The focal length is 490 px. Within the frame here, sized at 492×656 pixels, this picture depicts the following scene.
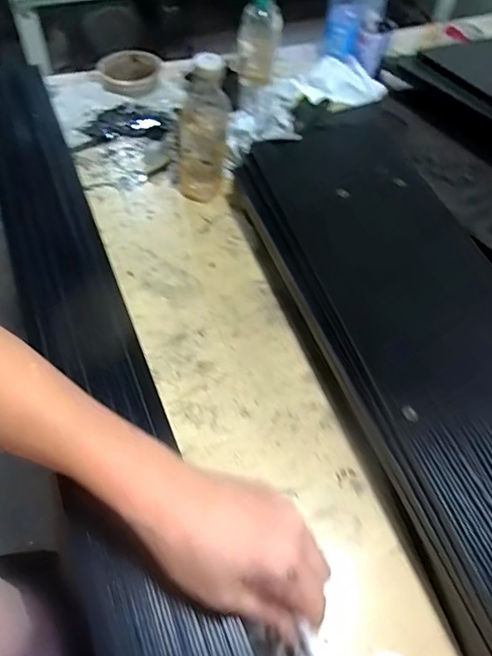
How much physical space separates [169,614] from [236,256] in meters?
0.548

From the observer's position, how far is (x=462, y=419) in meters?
0.567

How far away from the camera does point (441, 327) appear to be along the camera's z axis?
59.9 cm

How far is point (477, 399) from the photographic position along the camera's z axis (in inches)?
22.17

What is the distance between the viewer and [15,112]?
577 millimetres

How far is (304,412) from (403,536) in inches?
6.86

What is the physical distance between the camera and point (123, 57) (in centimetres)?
106.8

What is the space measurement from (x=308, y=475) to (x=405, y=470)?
0.364 feet

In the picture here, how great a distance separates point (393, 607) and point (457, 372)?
0.859 ft

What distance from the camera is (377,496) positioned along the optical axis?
1.815ft

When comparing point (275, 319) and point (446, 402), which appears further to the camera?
point (275, 319)

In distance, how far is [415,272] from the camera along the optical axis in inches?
25.50

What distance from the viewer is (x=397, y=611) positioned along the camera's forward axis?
0.484 metres

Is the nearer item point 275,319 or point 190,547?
point 190,547

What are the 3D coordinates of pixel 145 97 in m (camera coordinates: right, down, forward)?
(-0.212, -0.472, 1.038)

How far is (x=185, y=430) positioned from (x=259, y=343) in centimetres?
16.3

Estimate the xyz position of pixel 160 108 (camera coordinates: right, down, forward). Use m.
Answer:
(-0.179, -0.447, 1.030)

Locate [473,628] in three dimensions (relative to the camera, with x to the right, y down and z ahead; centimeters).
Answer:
(22.3, 29.8, 48.2)

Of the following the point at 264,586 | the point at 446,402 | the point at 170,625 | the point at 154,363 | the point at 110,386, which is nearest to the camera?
the point at 264,586

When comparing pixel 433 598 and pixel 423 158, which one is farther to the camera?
pixel 423 158

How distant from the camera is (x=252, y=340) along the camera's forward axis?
0.673m

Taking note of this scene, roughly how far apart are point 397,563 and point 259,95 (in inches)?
28.89

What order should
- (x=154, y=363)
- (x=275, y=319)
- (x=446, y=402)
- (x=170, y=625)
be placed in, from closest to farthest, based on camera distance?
1. (x=170, y=625)
2. (x=446, y=402)
3. (x=154, y=363)
4. (x=275, y=319)
